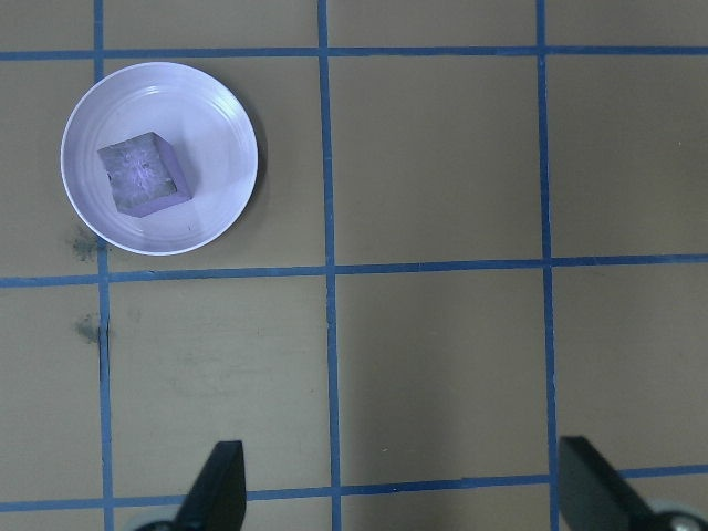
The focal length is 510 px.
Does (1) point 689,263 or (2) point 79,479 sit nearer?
(2) point 79,479

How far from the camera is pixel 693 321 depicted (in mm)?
573

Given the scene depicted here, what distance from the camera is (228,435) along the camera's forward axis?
546 mm

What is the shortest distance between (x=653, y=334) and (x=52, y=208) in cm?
66.9

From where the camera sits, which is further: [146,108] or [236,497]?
[146,108]

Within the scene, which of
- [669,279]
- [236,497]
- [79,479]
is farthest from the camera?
[669,279]

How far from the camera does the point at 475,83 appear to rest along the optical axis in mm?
567

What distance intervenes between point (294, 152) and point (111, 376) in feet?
1.013

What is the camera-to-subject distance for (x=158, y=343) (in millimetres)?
544

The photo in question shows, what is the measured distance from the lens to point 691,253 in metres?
0.575

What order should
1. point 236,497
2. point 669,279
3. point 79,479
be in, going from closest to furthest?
point 236,497 → point 79,479 → point 669,279

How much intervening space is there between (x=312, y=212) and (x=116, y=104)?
23.4 cm

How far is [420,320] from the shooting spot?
55.8 centimetres

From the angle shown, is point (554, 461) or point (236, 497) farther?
point (554, 461)

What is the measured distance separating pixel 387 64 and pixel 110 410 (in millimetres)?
477

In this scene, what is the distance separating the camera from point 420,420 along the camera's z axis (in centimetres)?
55.6

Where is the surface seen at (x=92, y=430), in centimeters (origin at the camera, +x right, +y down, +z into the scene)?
(-28.3, 17.8, 53.9)

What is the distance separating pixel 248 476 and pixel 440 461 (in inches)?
8.17

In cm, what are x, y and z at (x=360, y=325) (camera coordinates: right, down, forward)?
(0.0, 6.9, 55.5)

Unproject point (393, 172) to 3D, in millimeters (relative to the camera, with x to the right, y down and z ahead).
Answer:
(36, -99, 560)

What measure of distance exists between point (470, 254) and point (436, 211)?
61mm

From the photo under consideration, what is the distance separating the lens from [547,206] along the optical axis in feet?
1.863

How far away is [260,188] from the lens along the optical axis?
1.813ft
